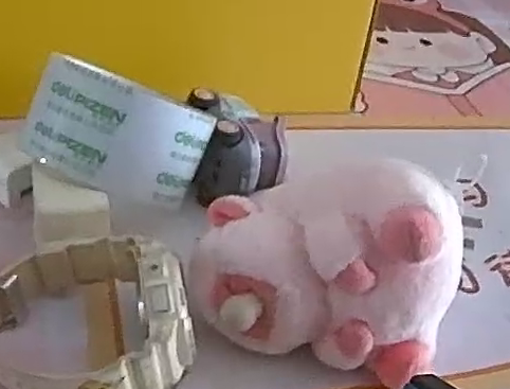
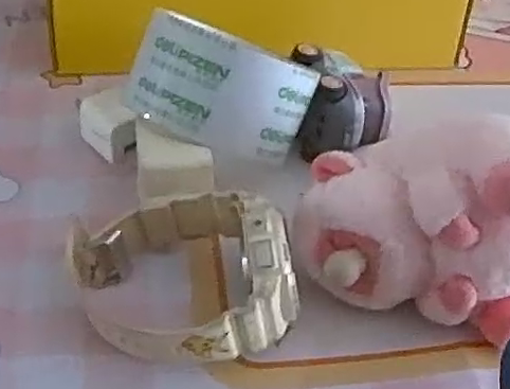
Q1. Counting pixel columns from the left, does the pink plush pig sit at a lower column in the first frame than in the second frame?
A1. Yes.

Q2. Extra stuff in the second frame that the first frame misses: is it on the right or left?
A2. Left.

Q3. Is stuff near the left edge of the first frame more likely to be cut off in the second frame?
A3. No.

